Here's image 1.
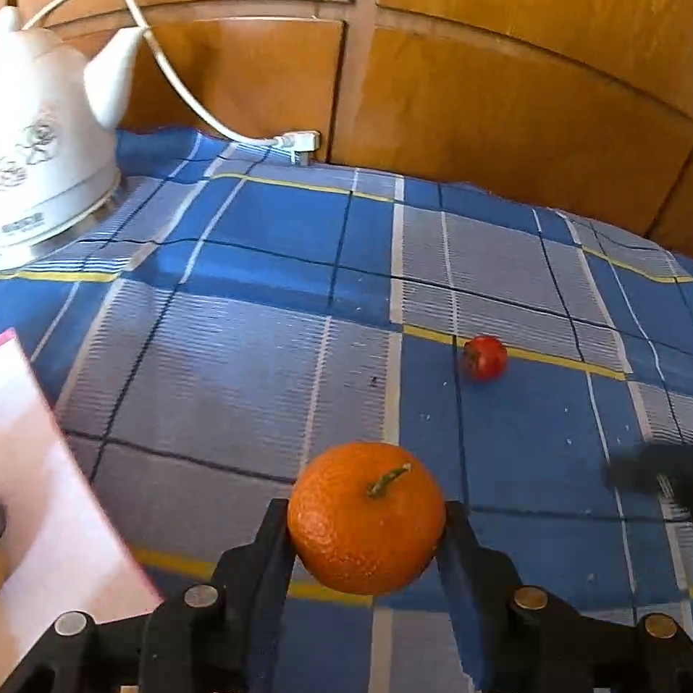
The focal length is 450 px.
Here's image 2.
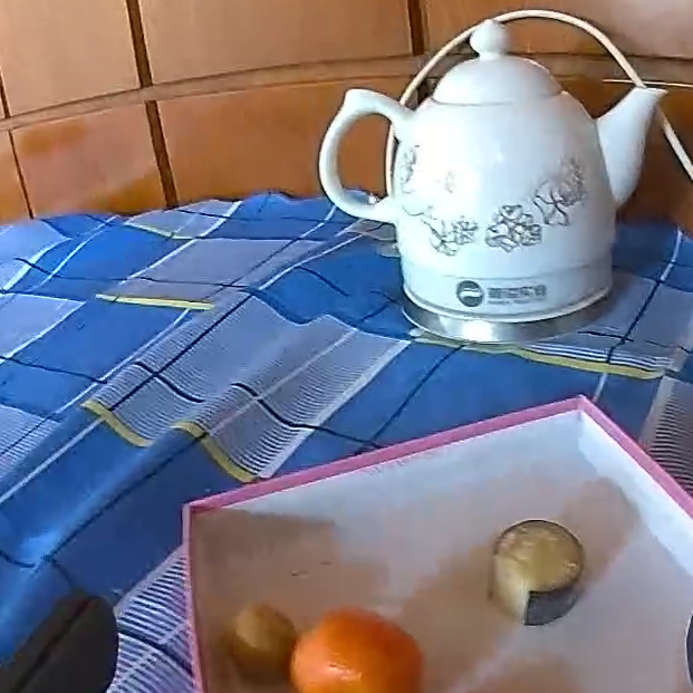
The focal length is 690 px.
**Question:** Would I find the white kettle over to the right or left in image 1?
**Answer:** Left.

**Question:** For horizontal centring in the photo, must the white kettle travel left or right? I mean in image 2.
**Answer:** Left.

